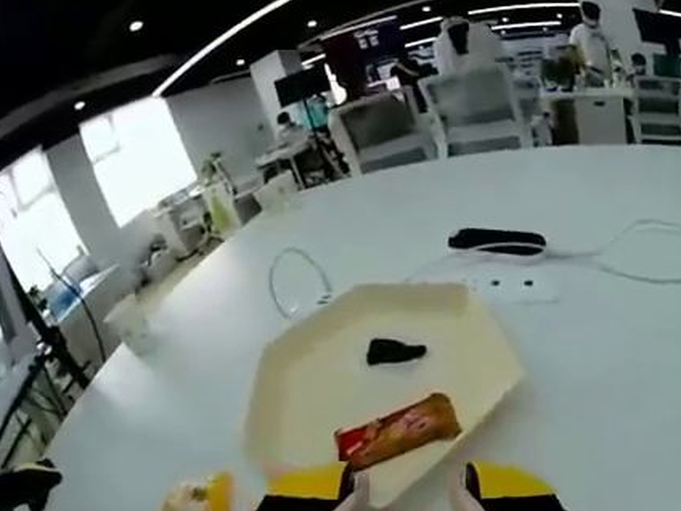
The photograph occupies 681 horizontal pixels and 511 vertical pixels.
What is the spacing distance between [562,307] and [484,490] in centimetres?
22.9

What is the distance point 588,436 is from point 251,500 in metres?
0.23

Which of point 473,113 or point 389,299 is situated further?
point 473,113

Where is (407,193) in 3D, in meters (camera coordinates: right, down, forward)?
(0.128, -0.124, 0.657)

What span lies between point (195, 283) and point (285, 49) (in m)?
5.97

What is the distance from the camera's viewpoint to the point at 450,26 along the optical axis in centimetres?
166.3

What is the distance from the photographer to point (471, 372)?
0.21 meters

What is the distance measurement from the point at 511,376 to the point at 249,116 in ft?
21.33

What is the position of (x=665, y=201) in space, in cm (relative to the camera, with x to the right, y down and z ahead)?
(45.0, -10.3, 31.6)

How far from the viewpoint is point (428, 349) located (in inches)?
9.99

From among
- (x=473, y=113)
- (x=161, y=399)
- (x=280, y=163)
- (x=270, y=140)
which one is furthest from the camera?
(x=270, y=140)

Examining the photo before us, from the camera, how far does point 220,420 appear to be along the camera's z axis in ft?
0.92

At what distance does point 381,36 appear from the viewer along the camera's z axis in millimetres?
2197

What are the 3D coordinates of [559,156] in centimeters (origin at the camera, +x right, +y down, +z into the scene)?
(45.4, -23.4, 60.2)

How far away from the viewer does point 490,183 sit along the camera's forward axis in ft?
1.83

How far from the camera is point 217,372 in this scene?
35.6 cm

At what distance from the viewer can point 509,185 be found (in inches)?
20.66

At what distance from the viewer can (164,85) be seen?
163.68 inches

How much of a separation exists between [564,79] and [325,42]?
1.91 metres

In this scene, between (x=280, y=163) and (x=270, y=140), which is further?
(x=270, y=140)

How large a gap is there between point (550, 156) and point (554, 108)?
82.35 inches

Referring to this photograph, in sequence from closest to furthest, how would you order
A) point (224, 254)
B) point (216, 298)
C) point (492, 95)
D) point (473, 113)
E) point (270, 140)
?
point (216, 298)
point (224, 254)
point (492, 95)
point (473, 113)
point (270, 140)

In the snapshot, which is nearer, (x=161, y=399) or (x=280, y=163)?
(x=161, y=399)
